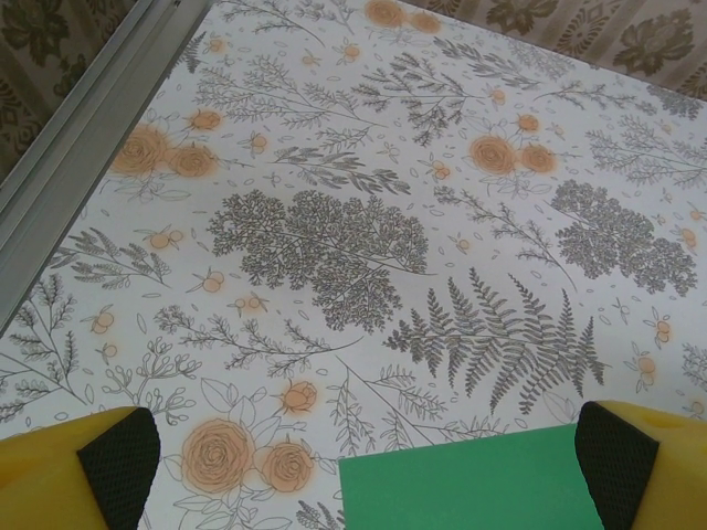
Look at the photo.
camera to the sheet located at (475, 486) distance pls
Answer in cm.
~25.9 centimetres
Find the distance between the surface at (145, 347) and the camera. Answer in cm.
~26.2 centimetres
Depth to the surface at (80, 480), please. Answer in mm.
~70 millimetres
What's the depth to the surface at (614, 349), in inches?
~12.2 inches
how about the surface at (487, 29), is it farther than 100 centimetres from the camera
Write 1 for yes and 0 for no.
0
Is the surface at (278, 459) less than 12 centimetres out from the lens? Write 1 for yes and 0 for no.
0
